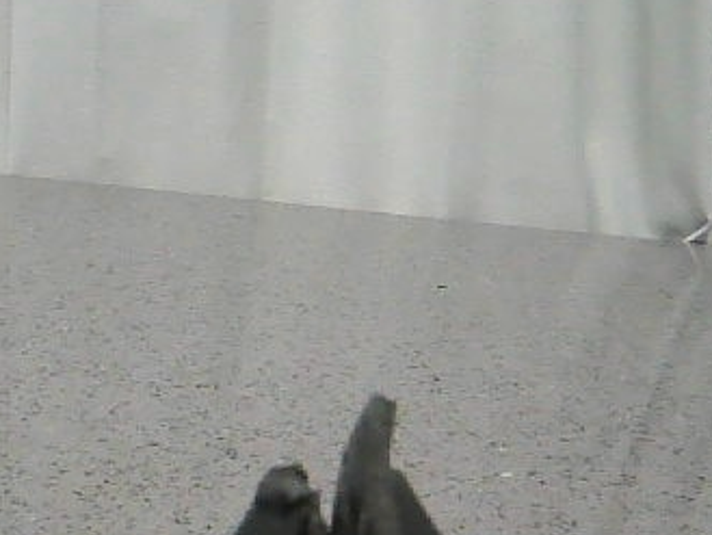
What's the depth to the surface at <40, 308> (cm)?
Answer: The depth is 51.6 cm.
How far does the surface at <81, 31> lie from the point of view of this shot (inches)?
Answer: The depth is 29.8 in.
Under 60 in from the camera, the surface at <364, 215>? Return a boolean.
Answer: True
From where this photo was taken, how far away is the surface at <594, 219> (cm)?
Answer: Its depth is about 81.4 cm.
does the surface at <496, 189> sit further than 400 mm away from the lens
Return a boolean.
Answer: True
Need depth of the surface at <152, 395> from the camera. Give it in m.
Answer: It's 0.429 m away.
